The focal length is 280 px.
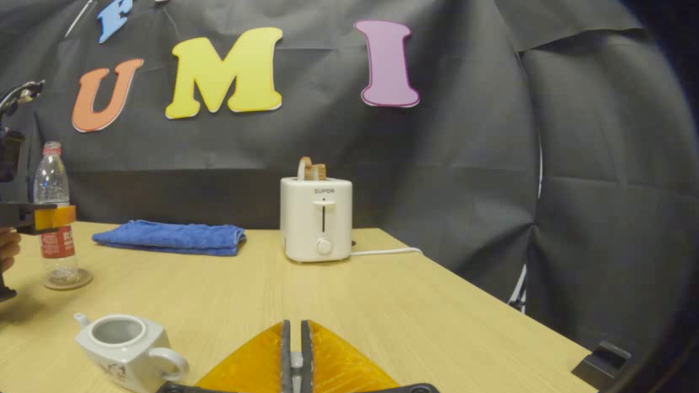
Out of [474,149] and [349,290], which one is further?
[474,149]

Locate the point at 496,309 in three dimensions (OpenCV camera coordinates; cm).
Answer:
(20.9, 16.2, 31.1)

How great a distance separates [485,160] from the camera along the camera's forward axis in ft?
2.358

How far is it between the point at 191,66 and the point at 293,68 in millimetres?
320

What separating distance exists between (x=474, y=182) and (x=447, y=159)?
10.7 centimetres

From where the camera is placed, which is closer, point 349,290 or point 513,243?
point 349,290

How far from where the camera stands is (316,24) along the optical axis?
689mm

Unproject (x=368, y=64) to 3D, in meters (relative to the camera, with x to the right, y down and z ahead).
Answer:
(0.072, -0.416, 0.702)

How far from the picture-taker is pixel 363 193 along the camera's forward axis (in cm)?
78.9

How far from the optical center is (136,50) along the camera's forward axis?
2.069 ft

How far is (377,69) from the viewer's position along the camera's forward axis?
70.5cm

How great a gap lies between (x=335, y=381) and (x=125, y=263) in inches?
20.56

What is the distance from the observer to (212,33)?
0.661 meters

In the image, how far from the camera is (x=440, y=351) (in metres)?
0.228

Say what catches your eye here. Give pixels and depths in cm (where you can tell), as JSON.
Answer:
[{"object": "lidless teapot", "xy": [125, 340]}, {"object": "worktop", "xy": [432, 330], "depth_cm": 27.0}]

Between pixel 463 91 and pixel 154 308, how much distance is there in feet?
2.920

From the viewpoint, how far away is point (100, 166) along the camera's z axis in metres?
0.627

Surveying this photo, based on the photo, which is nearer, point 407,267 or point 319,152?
point 407,267
